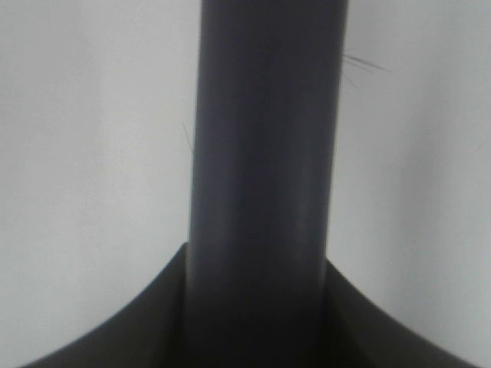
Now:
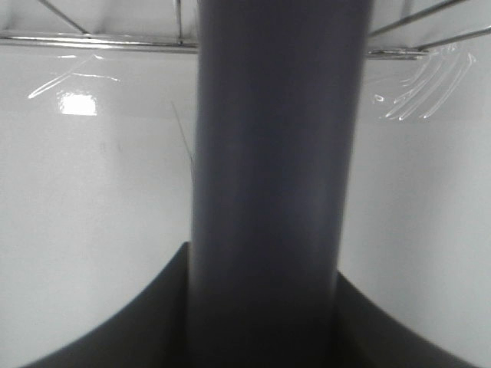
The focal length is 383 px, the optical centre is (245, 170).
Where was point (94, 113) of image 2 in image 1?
out of view
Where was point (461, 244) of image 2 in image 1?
[422, 90]
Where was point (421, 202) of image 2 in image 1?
[389, 49]
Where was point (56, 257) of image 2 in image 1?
[105, 68]
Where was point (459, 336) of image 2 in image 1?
[421, 173]
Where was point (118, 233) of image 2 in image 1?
[153, 54]
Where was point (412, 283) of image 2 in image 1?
[381, 120]
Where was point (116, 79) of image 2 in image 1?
out of view
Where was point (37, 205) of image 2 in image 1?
[94, 24]
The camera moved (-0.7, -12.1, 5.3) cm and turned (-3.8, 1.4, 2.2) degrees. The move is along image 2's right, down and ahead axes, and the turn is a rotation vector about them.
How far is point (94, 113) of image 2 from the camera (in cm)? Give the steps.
Match in image 1: out of view, so can't triangulate
Estimated depth ≈ 17.7 cm
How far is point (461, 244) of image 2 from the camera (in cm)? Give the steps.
Match in image 1: (422, 90)
Lens distortion: small
With the camera's turn undone = (422, 90) rotated by (3.8, -1.4, -2.2) degrees = (410, 57)
Disparity in y = 57 − 244 = -187 px
Pixels from centre = 57 − 170 = -113 px
Depth = (focal length × move down − pixels from centre × move ahead) ÷ disparity = (383 × (-12.1) − (-113) × 5.3) ÷ (-187) = (-4634.3 − (-598.9)) ÷ (-187) = -4035.4 ÷ (-187) = 21.6 cm
